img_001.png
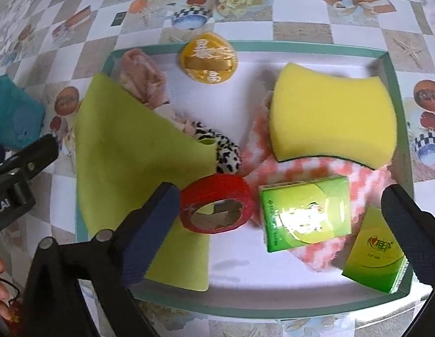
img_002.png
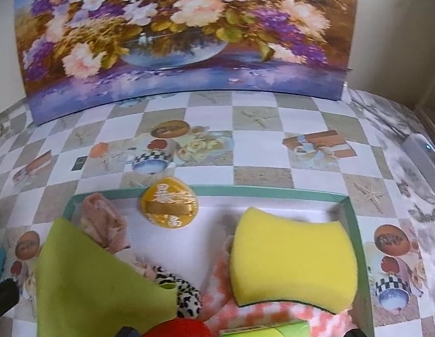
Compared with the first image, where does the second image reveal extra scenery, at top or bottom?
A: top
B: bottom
A

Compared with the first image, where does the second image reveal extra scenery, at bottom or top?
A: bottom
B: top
B

